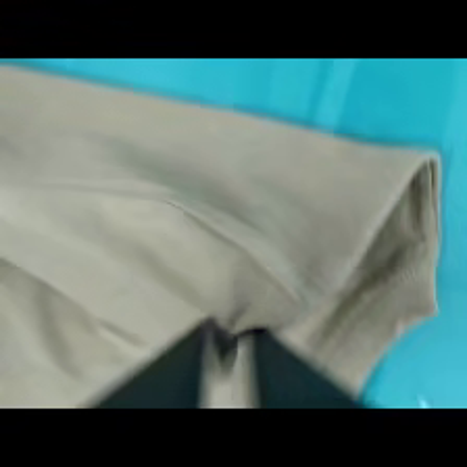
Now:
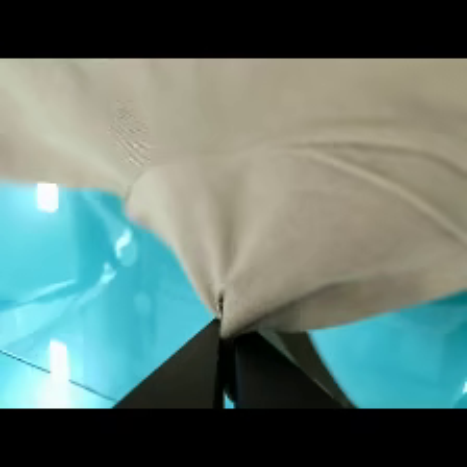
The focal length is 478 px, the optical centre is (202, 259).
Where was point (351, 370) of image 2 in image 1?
out of view
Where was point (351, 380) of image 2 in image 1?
out of view
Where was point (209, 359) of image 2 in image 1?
on the gripper
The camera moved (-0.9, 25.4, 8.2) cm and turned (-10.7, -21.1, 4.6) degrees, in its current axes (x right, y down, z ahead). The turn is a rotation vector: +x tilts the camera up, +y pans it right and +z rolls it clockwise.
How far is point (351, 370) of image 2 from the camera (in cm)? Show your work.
Same point in image 1: out of view, so can't triangulate
Depth ~ 28.8 cm
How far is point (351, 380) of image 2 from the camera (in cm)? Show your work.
Same point in image 1: out of view, so can't triangulate
Depth ~ 29.1 cm
